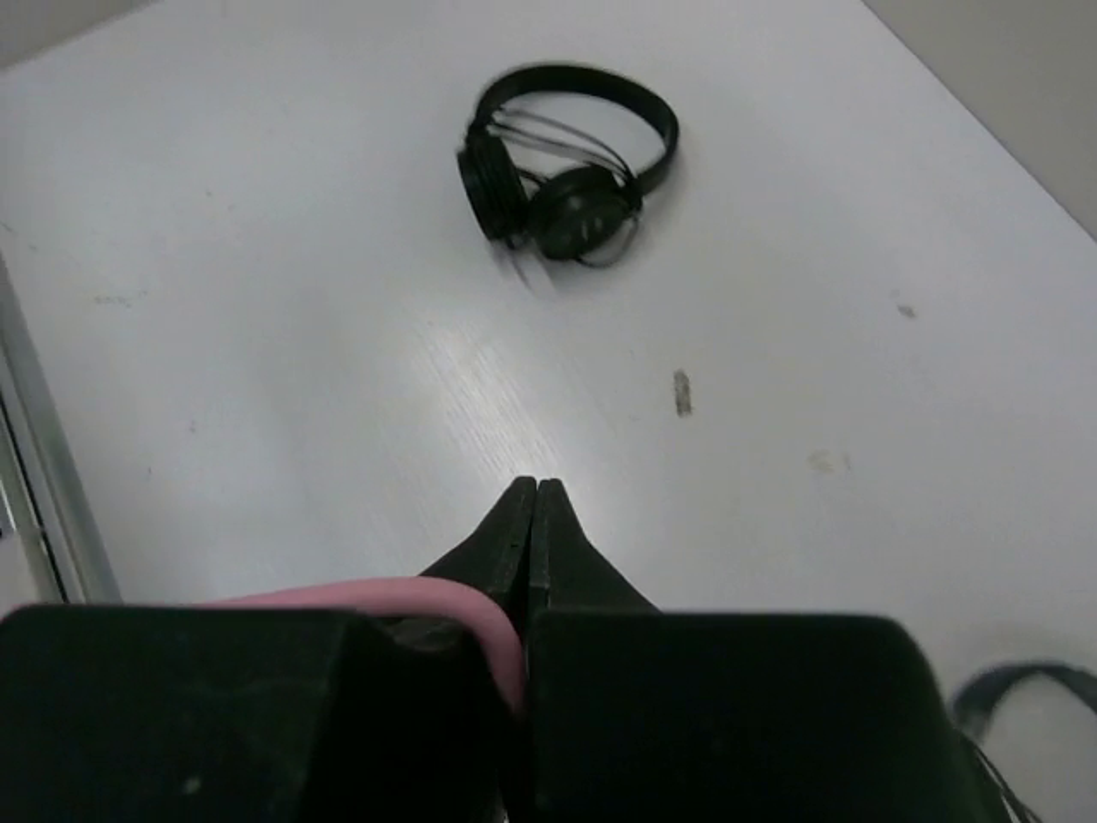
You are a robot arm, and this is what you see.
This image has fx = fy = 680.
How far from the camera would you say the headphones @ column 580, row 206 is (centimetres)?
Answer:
42.8
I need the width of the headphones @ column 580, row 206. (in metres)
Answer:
0.135
